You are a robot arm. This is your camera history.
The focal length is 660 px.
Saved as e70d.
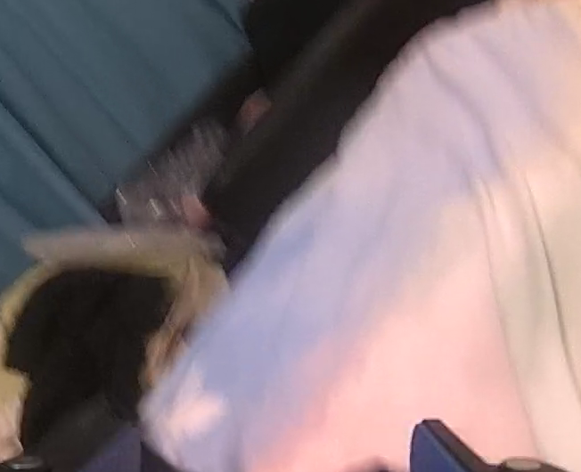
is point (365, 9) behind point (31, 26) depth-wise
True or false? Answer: false
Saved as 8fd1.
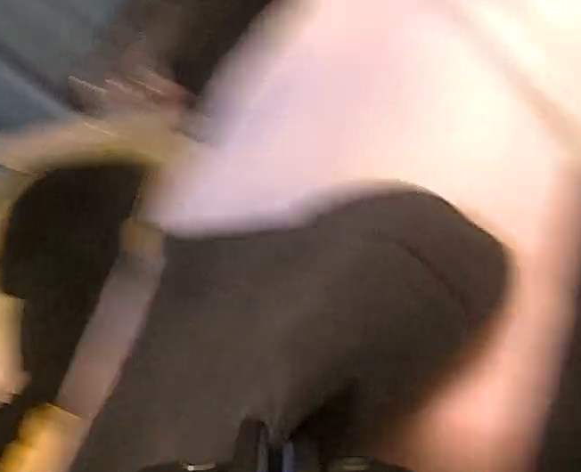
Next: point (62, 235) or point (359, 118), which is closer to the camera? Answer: point (359, 118)
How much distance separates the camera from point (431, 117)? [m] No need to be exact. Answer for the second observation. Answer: 0.25
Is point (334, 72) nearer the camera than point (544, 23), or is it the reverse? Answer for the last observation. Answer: point (544, 23)
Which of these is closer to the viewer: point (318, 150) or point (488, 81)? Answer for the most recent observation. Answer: point (488, 81)
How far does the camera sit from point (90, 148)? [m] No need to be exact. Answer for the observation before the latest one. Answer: 1.42
